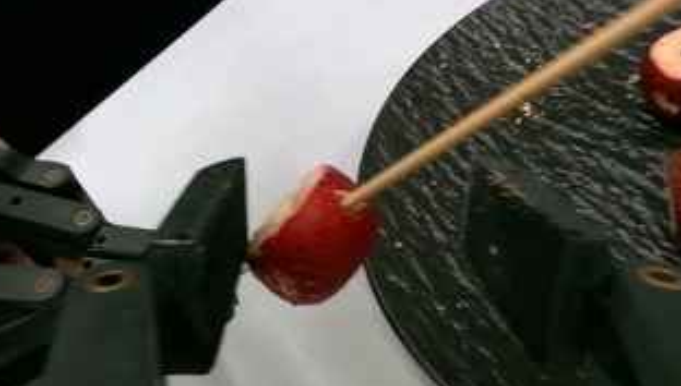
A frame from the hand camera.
point (182, 162) farther than point (326, 197) by = 22.0 centimeters
closer one (the skewered fruit at (315, 247), point (293, 352)) = the skewered fruit at (315, 247)
point (300, 175) distance to camera = 24.9 centimeters
depth reading for point (18, 356) = 6.4 centimeters
nearer item, point (527, 245) vs point (105, 123) = point (527, 245)
line length point (18, 356) to the skewered fruit at (315, 247) = 5.1 centimeters
